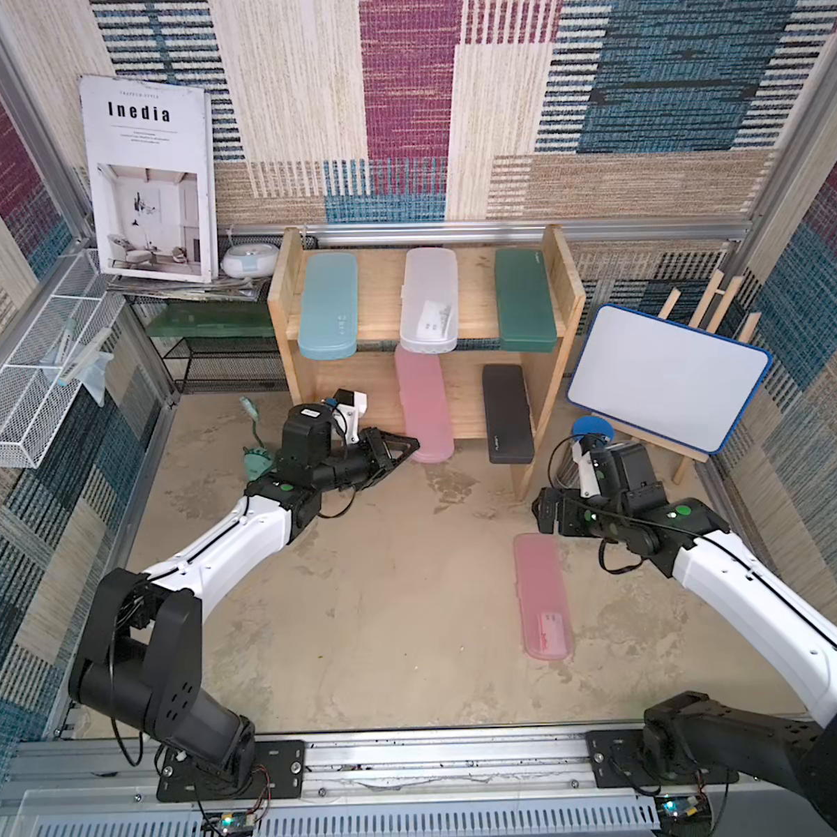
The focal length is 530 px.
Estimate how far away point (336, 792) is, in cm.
74.0
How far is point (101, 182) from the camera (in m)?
0.790
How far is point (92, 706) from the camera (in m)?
0.454
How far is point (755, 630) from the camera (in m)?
0.486
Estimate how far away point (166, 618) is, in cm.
44.4
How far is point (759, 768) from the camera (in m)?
0.533
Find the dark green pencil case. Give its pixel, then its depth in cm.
(526, 322), 69.9 cm
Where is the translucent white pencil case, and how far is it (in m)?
(428, 306), 0.704 m
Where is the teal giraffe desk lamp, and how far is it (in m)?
(250, 409), 0.874 m
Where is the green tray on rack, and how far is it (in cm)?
(180, 319), 100.4 cm
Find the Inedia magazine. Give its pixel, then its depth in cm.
(152, 164), 78.2 cm
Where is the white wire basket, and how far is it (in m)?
(15, 419), 0.720 m
